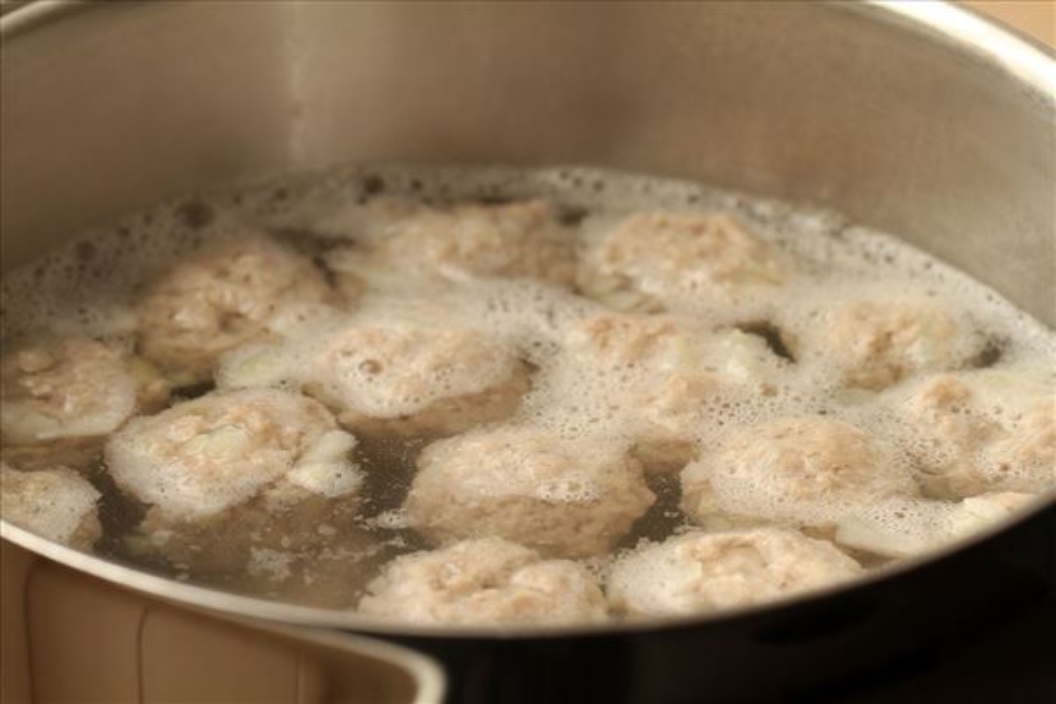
> distance camera the meatball located at (x=393, y=375)
Round it.
45 centimetres
> Measure the meatball located at (x=393, y=375) to pixel (x=958, y=46), straight line. Round it.
11 centimetres
> Could you estimate how far pixel (x=979, y=90) is from the camera? Round it.
47 centimetres
